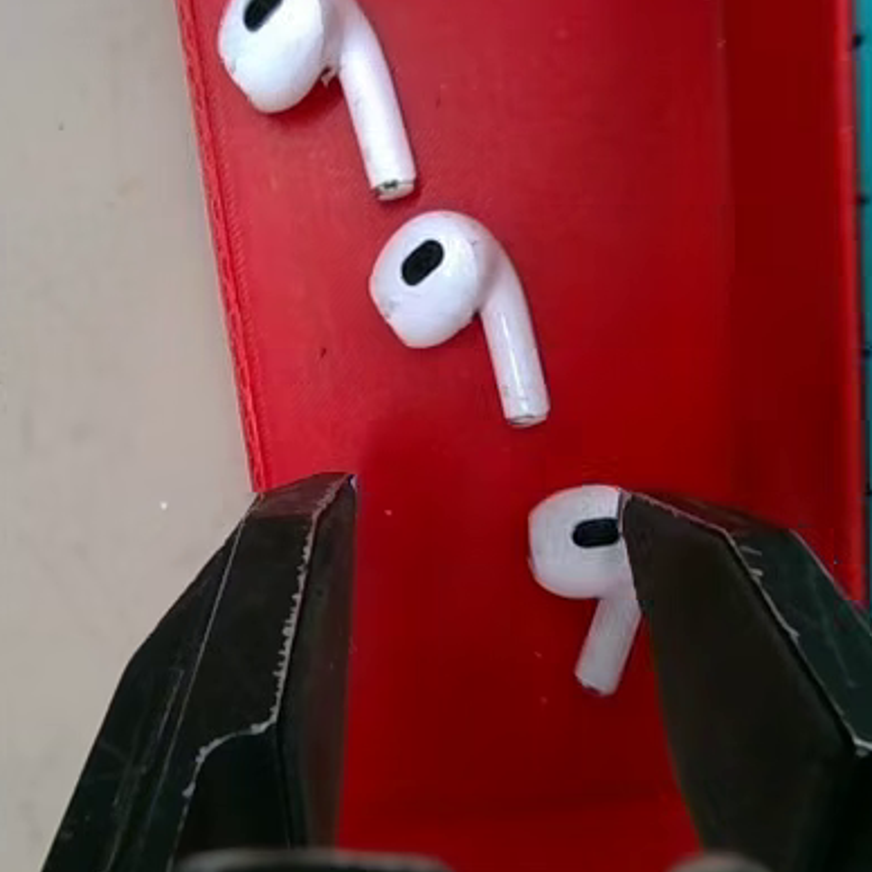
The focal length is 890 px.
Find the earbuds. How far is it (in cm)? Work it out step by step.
Location: (585, 569)
Edge pixels: (569, 488), (600, 692)
Span in pixels = √((600 - 569)² + (692 - 488)²) = 206 px
Physical span ≈ 3.1 cm
Distance from the camera = focal length · physical span / span in pixels = 890 · 3.1 / 206 = 13.4 cm
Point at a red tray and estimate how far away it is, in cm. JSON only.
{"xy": [709, 255], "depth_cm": 13.1}
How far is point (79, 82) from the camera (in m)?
0.126
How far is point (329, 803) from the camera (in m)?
0.071
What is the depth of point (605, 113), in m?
0.127
